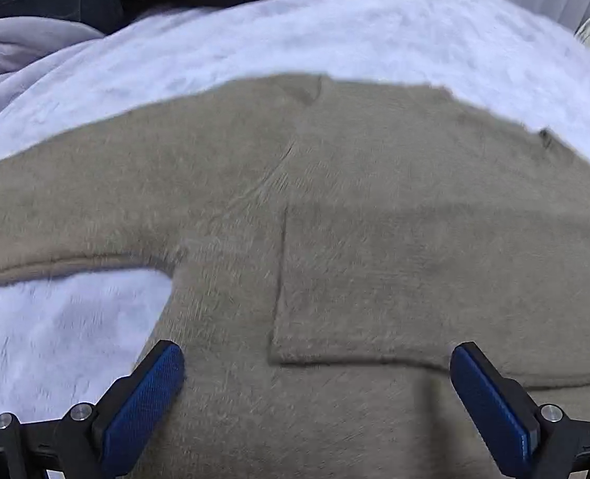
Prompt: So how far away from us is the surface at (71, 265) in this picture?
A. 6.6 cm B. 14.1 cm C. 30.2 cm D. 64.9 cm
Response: B. 14.1 cm

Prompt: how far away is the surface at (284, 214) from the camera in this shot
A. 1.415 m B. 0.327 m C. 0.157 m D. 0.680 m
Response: C. 0.157 m

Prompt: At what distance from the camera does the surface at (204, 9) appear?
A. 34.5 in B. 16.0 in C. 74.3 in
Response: B. 16.0 in

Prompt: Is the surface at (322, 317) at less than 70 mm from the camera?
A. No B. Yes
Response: A. No

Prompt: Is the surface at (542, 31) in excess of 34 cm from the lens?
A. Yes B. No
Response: A. Yes

